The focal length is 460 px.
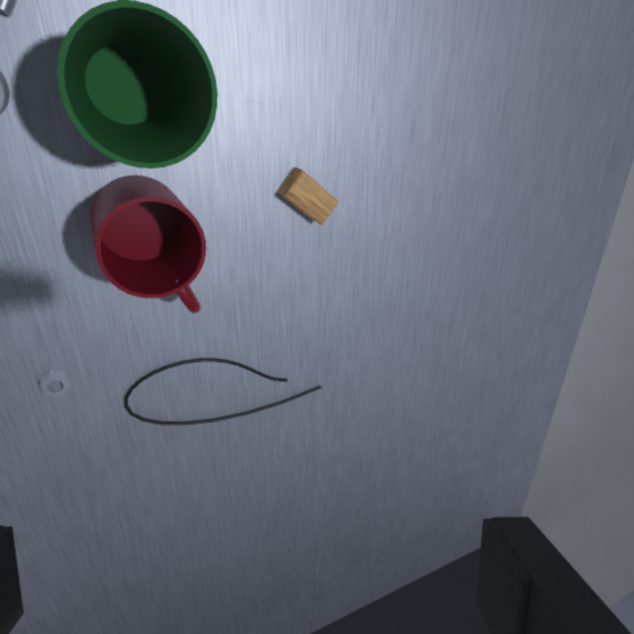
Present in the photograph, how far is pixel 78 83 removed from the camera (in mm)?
280

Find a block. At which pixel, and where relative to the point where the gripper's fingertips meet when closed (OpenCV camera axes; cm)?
(308, 196), offset (0.5, -15.4, 31.8)

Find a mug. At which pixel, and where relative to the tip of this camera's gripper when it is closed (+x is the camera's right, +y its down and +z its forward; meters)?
[147,240], offset (-0.126, -0.110, 0.289)

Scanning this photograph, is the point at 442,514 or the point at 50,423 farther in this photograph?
the point at 442,514

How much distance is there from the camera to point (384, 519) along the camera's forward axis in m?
0.714

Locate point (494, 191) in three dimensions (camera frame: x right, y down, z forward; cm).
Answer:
(20.2, -14.3, 52.5)

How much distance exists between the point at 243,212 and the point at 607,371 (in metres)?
2.568

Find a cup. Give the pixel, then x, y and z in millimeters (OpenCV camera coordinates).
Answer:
(137, 84), at (-128, -166, 328)

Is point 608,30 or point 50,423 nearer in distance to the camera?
point 50,423

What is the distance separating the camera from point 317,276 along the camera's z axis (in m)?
0.469

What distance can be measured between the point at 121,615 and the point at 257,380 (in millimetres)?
343

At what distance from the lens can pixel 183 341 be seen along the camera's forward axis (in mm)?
435

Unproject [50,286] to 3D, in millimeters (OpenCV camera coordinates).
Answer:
(-211, -24, 364)

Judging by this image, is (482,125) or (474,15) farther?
(482,125)

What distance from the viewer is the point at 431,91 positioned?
17.19 inches

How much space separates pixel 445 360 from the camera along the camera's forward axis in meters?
0.615

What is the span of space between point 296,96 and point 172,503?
43.7 cm

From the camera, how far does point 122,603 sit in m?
0.546

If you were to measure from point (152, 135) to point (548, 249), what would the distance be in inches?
20.33

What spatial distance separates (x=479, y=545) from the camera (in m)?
0.899
